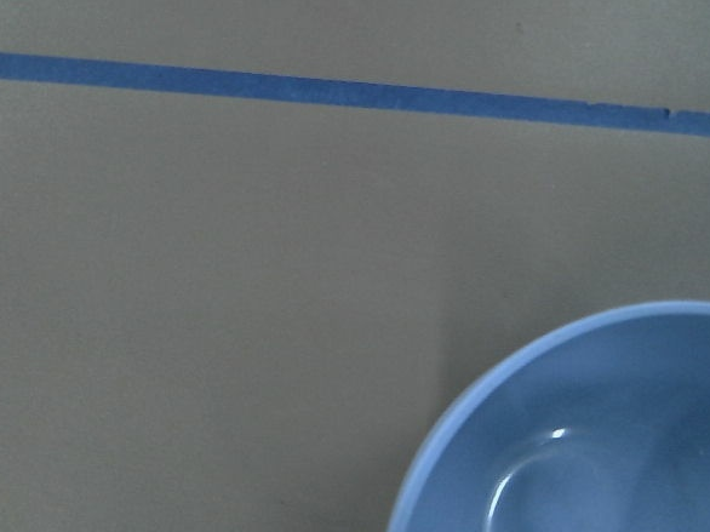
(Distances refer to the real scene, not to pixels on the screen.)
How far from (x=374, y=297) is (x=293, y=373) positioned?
0.129 ft

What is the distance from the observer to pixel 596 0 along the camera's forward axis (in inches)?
8.62

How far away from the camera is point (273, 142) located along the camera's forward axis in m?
0.206

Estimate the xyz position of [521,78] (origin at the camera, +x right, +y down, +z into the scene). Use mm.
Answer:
(63, -71, 214)

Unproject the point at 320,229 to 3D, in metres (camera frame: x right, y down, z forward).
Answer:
(-0.012, -0.013, 0.203)

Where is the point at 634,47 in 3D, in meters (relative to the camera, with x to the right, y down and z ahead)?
(0.108, -0.085, 0.218)

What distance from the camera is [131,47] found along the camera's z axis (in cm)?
20.7

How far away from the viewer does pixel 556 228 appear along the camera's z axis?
20.8cm

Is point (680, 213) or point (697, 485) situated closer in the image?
point (697, 485)

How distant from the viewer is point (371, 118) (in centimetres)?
20.9

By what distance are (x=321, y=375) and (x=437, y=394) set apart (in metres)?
0.042

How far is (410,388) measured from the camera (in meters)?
0.198

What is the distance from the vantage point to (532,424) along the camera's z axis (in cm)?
18.8

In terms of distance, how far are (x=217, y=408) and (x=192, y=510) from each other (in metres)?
0.035

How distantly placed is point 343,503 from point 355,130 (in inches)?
5.22

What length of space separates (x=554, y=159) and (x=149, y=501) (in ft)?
0.617

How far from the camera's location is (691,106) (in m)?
0.216

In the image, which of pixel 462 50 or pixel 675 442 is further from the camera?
pixel 462 50

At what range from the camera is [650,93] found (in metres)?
0.216

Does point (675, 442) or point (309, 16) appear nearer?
point (675, 442)
